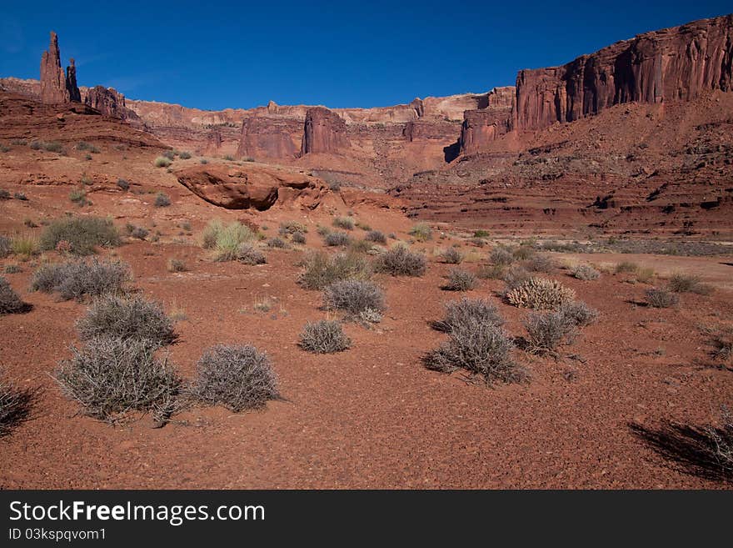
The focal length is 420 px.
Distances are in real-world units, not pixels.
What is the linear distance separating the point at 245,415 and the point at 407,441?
5.04 ft

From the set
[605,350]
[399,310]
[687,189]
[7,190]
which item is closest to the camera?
[605,350]

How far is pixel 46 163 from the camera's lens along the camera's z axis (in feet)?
57.1

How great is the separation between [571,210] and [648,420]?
6085 centimetres

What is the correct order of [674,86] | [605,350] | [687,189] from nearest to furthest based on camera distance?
1. [605,350]
2. [687,189]
3. [674,86]

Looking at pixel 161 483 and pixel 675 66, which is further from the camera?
pixel 675 66

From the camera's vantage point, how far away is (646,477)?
3143mm

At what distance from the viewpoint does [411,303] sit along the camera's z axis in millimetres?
9562

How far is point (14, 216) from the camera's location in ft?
43.5

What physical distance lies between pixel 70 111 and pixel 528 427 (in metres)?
28.8

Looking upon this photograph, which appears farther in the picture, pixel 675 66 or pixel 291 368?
pixel 675 66

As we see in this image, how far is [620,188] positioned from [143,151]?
62.5 m

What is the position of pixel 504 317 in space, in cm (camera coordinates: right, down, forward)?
(277, 87, 839)

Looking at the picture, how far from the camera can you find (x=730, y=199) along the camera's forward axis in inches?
1838

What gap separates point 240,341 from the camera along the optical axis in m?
6.03

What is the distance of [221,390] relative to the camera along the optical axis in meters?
4.06

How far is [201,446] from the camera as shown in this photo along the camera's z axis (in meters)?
3.35

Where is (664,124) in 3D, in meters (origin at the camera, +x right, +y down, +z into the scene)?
(52.44, -26.26, 73.62)

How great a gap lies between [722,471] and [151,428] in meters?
4.52

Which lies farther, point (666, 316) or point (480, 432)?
point (666, 316)

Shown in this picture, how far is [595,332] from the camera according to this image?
7852 mm

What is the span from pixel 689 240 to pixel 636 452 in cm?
4883

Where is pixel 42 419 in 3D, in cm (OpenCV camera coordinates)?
(-273, 123, 353)
